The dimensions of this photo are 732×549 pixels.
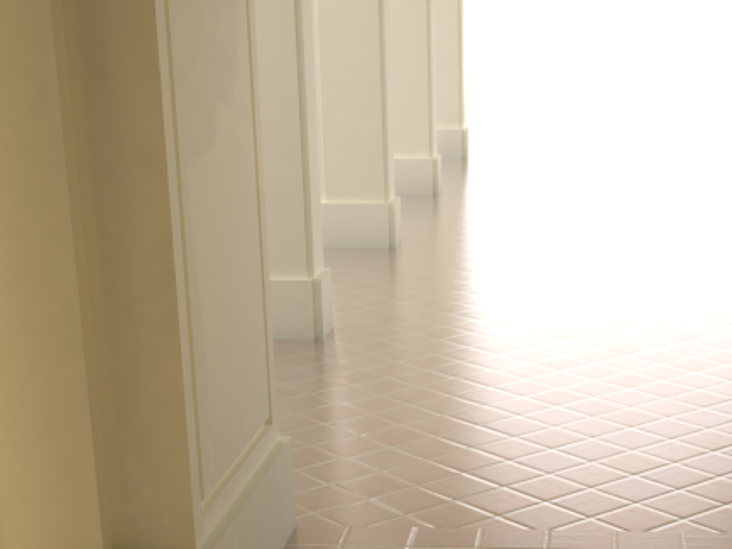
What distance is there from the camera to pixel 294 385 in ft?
30.0

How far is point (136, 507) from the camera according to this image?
205 inches

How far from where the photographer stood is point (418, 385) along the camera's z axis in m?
9.08

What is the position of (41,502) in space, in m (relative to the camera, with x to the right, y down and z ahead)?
(-1.12, 0.79, 5.15)

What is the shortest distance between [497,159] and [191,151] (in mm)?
16452

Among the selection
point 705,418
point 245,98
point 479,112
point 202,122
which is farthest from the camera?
point 479,112

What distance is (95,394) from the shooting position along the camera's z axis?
512 cm

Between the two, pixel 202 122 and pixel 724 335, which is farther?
pixel 724 335

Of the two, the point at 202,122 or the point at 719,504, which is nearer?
the point at 202,122

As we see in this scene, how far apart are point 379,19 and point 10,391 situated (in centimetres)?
922

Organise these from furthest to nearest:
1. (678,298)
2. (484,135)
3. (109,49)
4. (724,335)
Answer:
1. (484,135)
2. (678,298)
3. (724,335)
4. (109,49)

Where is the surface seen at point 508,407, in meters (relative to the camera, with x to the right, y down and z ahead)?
(0.82, 0.77, 8.52)

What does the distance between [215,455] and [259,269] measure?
1029 mm

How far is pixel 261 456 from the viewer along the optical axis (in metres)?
6.23

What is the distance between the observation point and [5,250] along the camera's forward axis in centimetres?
500

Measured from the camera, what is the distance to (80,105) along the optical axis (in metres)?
4.97

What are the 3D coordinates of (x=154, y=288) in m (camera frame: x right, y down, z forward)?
(-0.70, 0.05, 5.05)

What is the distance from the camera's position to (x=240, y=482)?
587 cm

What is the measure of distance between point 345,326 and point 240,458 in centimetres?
484

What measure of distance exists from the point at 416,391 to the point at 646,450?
1.78m

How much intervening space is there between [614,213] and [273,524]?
10450 mm

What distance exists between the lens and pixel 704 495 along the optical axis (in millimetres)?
6887

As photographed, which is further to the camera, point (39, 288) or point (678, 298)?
point (678, 298)
